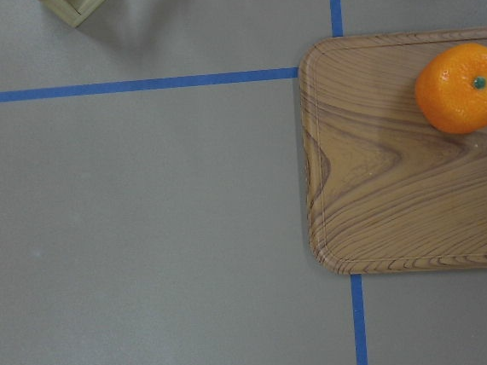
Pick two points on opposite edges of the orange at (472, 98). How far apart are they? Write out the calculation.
Actual size ≈ 6.8 cm
Edge pixels: (447, 49), (486, 126)
Apparent size = √((486 − 447)² + (126 − 49)²) = 86 px
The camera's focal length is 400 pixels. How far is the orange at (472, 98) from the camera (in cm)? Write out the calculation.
Depth = focal length × actual size ÷ apparent size = 400 × 6.8 ÷ 86 = 31.6 cm
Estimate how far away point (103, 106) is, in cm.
38.2
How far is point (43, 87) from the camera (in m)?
0.387
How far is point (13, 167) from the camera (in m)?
0.385
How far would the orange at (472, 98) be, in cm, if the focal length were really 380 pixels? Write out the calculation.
Depth = focal length × actual size ÷ apparent size = 380 × 6.8 ÷ 86 = 30.0 cm
